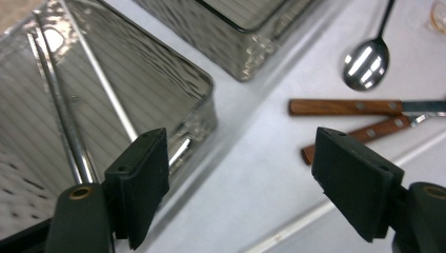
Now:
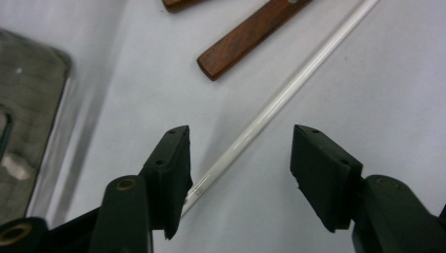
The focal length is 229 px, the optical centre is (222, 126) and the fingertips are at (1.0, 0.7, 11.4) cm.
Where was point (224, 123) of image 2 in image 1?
[306, 196]
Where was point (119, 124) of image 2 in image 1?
[232, 172]
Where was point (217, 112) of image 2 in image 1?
[303, 186]
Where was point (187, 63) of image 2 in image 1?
[291, 148]
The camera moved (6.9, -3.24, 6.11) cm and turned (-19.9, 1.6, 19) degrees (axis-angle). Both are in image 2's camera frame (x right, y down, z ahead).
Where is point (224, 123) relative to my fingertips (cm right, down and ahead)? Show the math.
Match in image 1: (306, 196)
Lens distortion: small
Without the rotation = (306, 196) rotated by (19.9, -1.6, -19) degrees = (302, 87)
Parallax in x = 302 - 224 = 78 px
Pixels from centre = 302 - 222 = 80 px
Depth = (focal length × move right - pixels from centre × move ahead) / parallax = (229 × 6.9 - 80 × 6.11) / 78 = (1580.1 - 488.8) / 78 = 1091.3 / 78 = 14.0 cm
Right of the camera = (x - centre x) × depth / focal length = (224 - 222) × 14.0 / 229 = 0.1 cm
Down from the camera = (y - centre y) × depth / focal length = (123 - 126) × 14.0 / 229 = -0.2 cm
From the fingertips = (right, down, depth) - fingertips = (0.1, -0.2, 14.0) - (1.0, 0.7, 11.4) = (-0.9, -0.9, 2.6) cm
Between the fingers? no
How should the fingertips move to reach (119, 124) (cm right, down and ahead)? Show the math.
Match in image 1: (232, 172)
Lens distortion: small
Without the rotation = (232, 172) rotated by (19.9, -1.6, -19) degrees = (227, 88)
Parallax in x = 227 - 119 = 108 px
Pixels from centre = 227 - 222 = 5 px
Depth = (focal length × move right - pixels from centre × move ahead) / parallax = (229 × 6.9 - 5 × 6.11) / 108 = (1580.1 - 30.55) / 108 = 1549.55 / 108 = 14.3 cm
Right of the camera = (x - centre x) × depth / focal length = (119 - 222) × 14.3 / 229 = -6.4 cm
Down from the camera = (y - centre y) × depth / focal length = (124 - 126) × 14.3 / 229 = -0.1 cm
From the fingertips = (right, down, depth) - fingertips = (-6.4, -0.1, 14.3) - (1.0, 0.7, 11.4) = (-7.4, -0.8, 2.9) cm
Between the fingers? no
